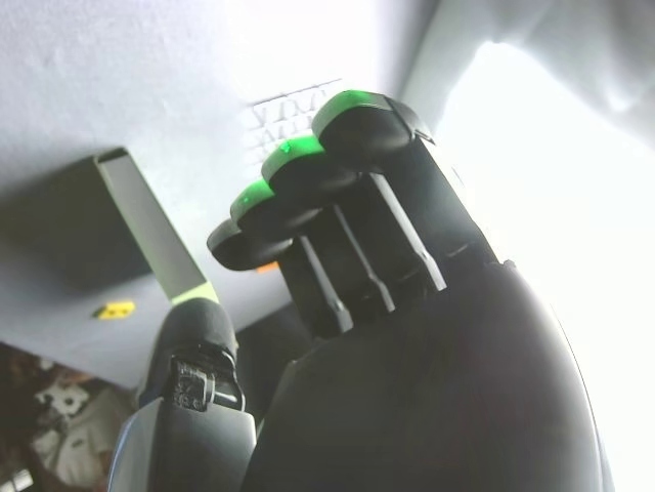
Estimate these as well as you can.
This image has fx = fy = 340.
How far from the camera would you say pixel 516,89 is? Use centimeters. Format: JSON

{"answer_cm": 38}

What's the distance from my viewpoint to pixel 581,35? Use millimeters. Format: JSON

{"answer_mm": 292}

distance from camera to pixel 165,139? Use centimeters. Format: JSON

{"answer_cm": 33}

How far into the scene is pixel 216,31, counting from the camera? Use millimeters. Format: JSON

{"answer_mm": 274}

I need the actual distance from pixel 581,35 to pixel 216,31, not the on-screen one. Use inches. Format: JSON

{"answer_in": 12}

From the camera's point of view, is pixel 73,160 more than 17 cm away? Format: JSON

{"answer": true}

